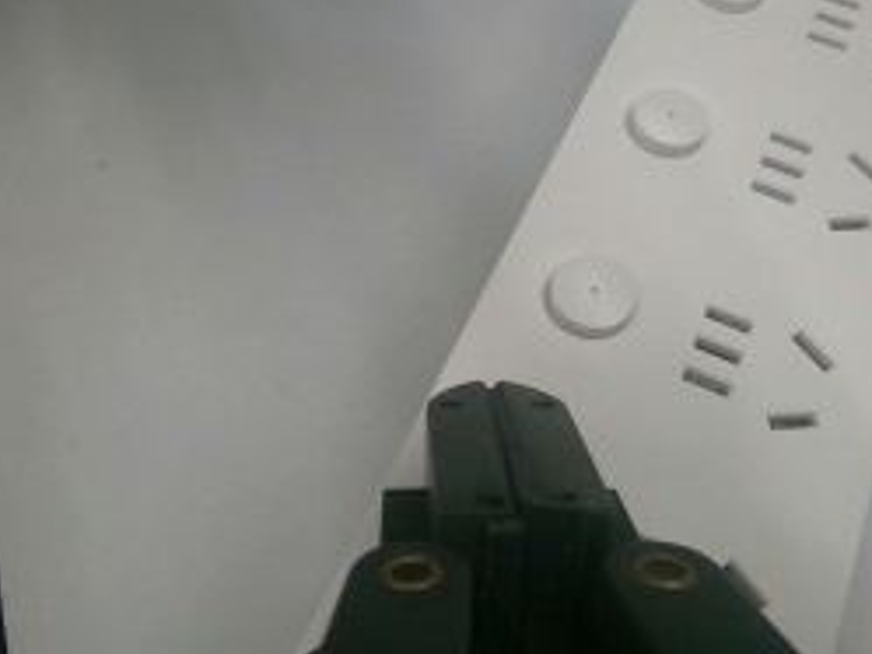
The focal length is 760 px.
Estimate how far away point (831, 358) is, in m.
0.125
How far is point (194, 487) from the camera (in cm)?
14.5
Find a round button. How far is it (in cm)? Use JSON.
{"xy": [590, 288], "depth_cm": 12.7}
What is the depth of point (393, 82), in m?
0.189
